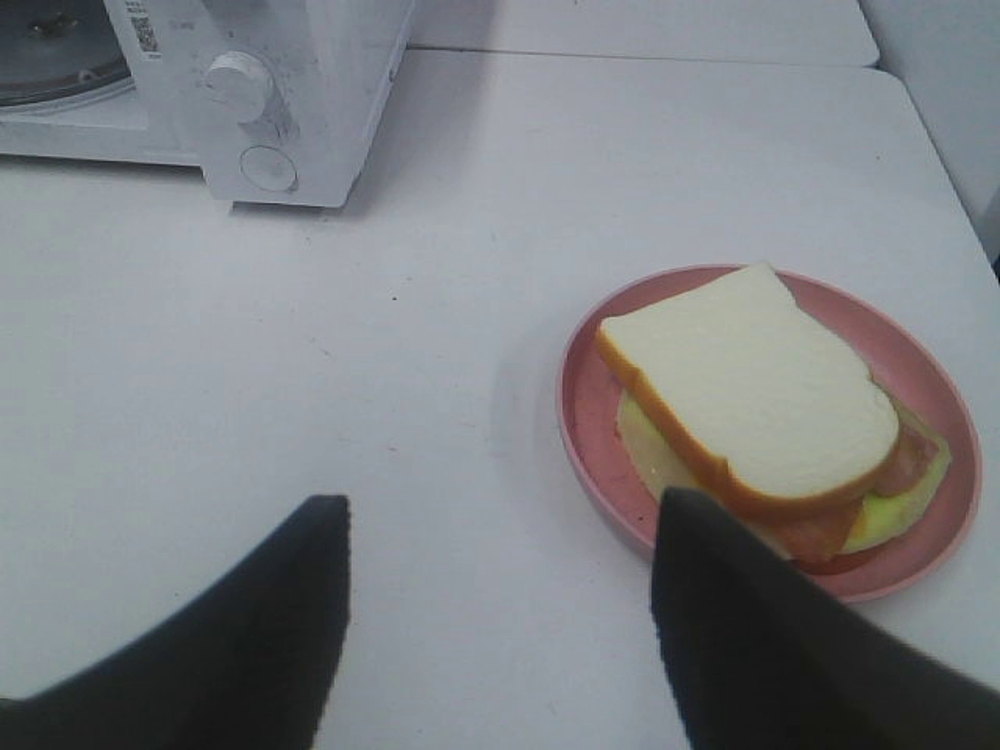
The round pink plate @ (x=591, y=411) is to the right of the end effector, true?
Yep.
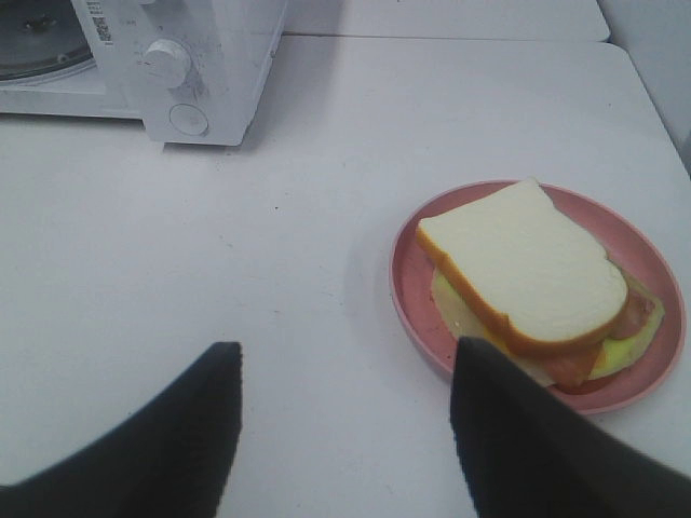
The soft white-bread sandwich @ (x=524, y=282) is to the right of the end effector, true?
Yep.
